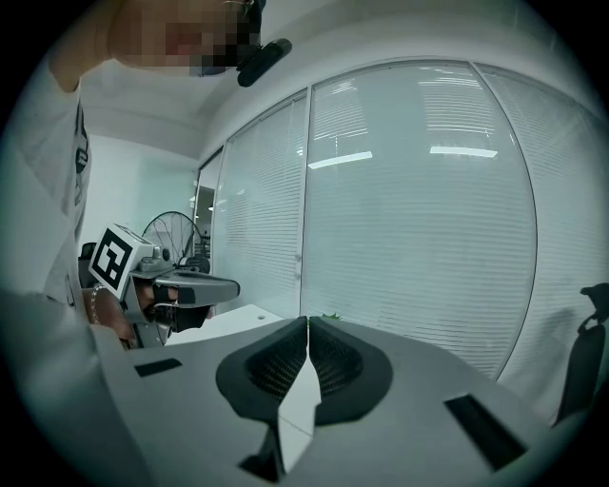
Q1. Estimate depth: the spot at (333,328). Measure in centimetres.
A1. 9.2

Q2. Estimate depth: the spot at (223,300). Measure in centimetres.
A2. 15.5

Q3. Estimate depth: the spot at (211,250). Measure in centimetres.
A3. 139.0

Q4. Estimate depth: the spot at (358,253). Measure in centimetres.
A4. 60.3

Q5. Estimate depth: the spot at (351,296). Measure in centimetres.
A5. 61.7

